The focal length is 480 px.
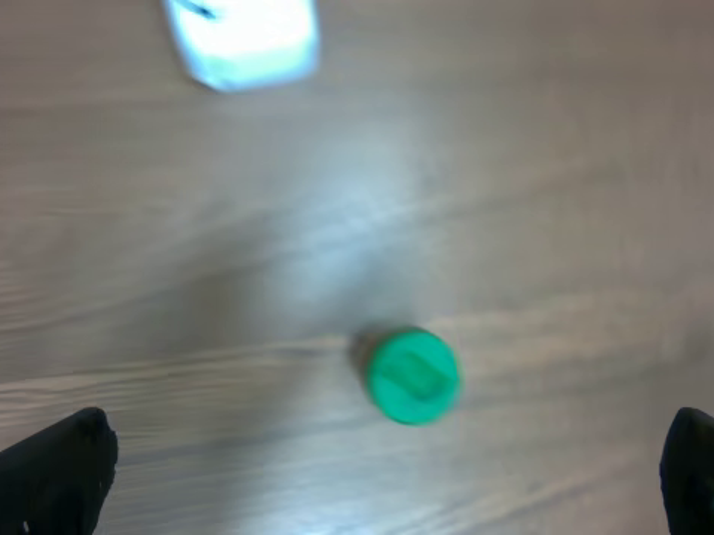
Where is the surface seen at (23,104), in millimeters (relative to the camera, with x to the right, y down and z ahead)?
(-259, -127, 374)

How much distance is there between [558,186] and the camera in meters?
0.441

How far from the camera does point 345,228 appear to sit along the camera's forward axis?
41.1 centimetres

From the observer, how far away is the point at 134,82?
1.267 ft

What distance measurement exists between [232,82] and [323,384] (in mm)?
258

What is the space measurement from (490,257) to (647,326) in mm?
172

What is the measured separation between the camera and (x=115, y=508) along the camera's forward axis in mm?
382

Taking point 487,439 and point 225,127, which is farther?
point 487,439

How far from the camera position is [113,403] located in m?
0.382

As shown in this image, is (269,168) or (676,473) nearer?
(676,473)

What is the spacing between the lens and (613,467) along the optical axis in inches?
17.67

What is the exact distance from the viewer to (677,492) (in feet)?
0.288

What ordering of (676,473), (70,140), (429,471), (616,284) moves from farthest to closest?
(616,284), (429,471), (70,140), (676,473)

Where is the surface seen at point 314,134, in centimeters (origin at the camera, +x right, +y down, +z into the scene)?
(-3.6, -11.2, 40.8)

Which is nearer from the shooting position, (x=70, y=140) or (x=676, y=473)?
(x=676, y=473)

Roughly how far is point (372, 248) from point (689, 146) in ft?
1.079

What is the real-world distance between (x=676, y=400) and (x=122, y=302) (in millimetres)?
509

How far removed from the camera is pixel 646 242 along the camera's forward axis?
0.454 metres

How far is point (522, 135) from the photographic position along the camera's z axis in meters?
0.436

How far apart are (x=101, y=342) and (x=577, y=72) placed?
1.564 feet

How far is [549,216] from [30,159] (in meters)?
0.436

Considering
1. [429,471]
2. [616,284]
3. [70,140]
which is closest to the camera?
[70,140]

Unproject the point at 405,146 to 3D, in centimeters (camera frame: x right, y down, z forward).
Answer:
(4.2, -10.5, 41.9)
